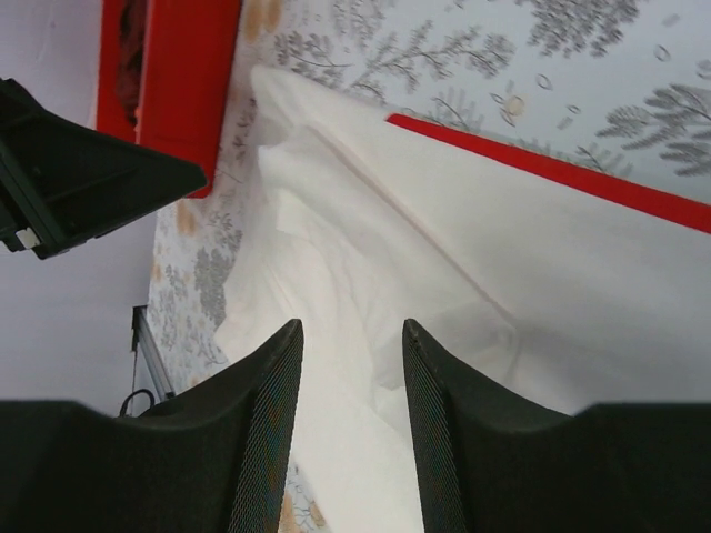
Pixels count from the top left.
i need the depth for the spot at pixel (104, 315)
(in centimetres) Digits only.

73.0

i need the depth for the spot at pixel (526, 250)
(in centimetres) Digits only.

16.9

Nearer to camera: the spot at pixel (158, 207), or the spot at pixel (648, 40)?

spot at pixel (648, 40)

